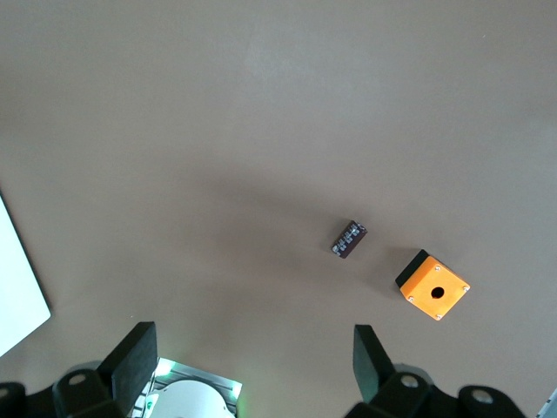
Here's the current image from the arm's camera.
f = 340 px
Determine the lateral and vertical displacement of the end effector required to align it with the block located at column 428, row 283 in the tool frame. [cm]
Move the gripper 24.9 cm to the right and 9.8 cm down.
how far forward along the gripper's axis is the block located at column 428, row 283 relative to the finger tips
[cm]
That'd be 35.6 cm.
